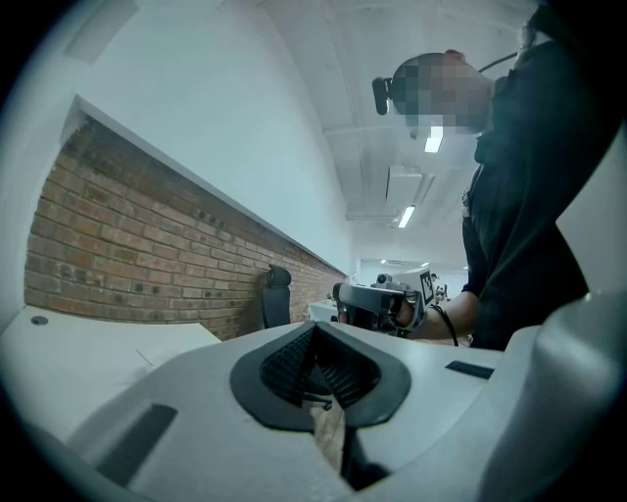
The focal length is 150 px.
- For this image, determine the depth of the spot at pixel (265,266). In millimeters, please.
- That's 1153 mm.
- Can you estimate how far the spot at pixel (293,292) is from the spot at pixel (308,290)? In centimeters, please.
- Approximately 41.8 cm.
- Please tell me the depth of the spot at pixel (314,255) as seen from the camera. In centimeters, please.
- Looks like 193.5 cm.
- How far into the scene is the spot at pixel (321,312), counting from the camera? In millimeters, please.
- Its depth is about 1929 mm.
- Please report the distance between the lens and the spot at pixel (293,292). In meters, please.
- I'd estimate 1.609 m.
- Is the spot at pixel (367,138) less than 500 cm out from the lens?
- Yes
